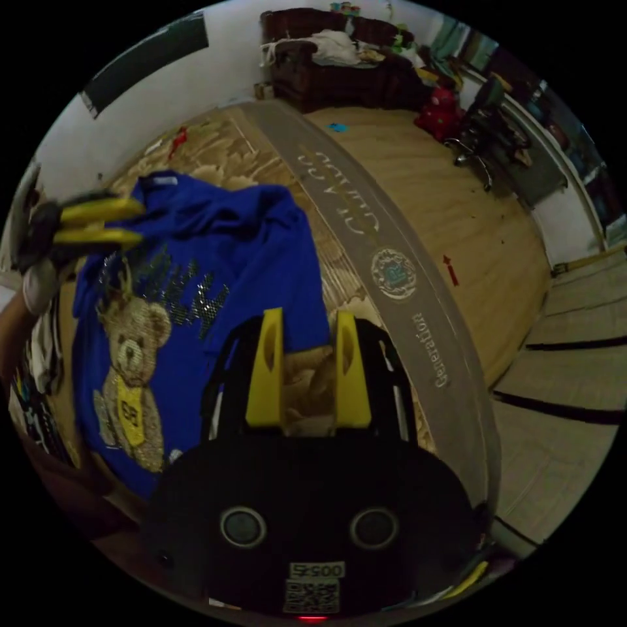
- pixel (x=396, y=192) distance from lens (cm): 86.5
